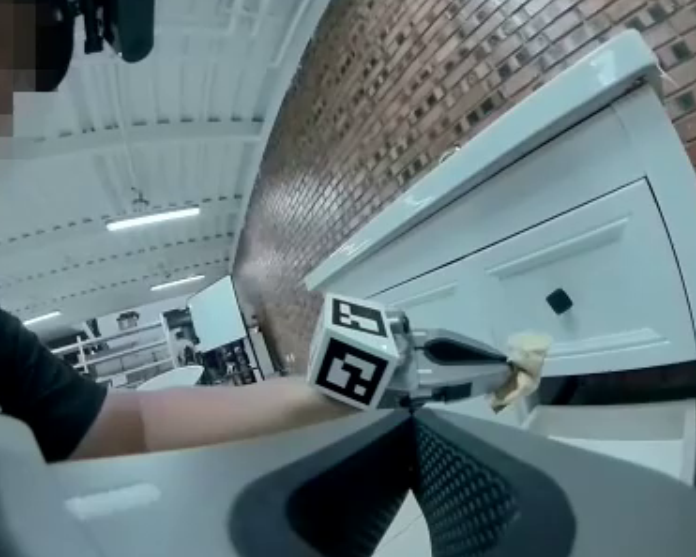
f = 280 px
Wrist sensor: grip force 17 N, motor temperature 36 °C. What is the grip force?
17 N
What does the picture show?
A person's arm reaches toward a white cabinet by a brick wall, where a gripper with a black-and-white marker cube holds a crumpled pale item.
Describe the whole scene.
A person in a dark short-sleeved top is beside a white cabinet with a dark knob, set against a brick wall. A gripper with a marker cube on it holds a crumpled, pale yellowish item near the cabinet, and another gripper's dark textured fingers fill the bottom of the view. Behind them is a large room with a white ceiling, strip lights, shelves and a whiteboard-like panel.
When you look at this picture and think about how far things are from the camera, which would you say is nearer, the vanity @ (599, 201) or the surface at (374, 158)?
vanity @ (599, 201)
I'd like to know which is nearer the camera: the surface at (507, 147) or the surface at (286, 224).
surface at (507, 147)
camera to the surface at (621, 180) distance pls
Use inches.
8
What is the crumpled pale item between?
It is between the tips of the gripper that has the marker cube on it.
